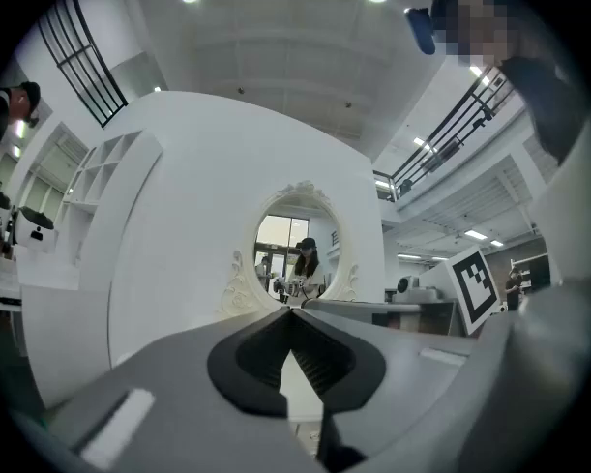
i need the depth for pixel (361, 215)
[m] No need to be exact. Maybe 0.86 m.
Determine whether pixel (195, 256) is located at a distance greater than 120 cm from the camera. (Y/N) N
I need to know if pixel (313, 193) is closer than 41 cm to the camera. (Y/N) N
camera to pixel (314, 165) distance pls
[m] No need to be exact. Looks like 0.96 m.
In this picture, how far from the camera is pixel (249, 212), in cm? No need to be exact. 79 cm or so.
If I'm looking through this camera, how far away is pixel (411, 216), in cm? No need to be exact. The camera is 274 cm from pixel (411, 216).
